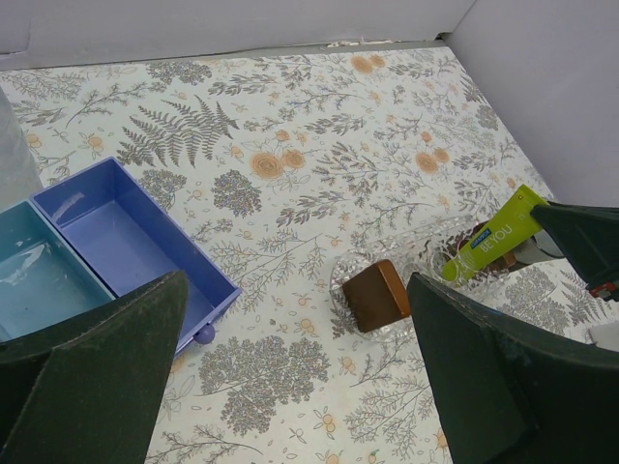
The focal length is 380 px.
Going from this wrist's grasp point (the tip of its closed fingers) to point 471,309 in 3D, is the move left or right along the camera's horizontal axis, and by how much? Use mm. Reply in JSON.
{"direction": "right", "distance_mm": 47}

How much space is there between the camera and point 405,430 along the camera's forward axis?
39.5cm

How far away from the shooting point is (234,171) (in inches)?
17.97

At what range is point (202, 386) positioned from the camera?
0.346 metres

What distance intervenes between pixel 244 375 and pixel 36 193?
0.236 m

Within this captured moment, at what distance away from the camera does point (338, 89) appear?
1.921 feet

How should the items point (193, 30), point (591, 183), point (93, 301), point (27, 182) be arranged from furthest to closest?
point (591, 183)
point (193, 30)
point (93, 301)
point (27, 182)

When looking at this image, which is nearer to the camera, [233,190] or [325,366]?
[325,366]

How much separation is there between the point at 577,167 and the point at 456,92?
0.843ft

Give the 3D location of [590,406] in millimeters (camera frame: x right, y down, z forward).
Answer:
(44, 26, 57)

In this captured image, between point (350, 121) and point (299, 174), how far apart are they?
0.141 m

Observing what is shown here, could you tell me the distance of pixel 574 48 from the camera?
0.632 metres

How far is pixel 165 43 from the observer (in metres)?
0.501

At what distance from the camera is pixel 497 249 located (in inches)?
16.02

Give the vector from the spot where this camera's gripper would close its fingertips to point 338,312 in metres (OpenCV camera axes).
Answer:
(0.043, 0.068, 0.276)

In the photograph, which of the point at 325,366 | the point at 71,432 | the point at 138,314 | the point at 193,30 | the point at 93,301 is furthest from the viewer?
the point at 193,30

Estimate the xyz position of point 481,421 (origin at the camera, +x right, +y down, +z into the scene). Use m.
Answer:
(0.043, 0.045, 0.091)

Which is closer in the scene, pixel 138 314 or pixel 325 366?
pixel 138 314

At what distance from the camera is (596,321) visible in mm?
571

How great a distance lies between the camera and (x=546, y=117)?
2.272 ft

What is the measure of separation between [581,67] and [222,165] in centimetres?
62.5

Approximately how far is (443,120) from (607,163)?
0.947 feet

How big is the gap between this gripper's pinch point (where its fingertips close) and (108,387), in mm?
77

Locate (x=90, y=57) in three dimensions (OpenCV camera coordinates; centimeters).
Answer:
(-25.9, -21.8, 46.0)

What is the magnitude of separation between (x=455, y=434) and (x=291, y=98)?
508 mm

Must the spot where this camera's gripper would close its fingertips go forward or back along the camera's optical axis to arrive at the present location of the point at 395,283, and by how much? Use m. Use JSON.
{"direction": "forward", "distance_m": 0.216}

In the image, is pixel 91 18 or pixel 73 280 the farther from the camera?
pixel 91 18
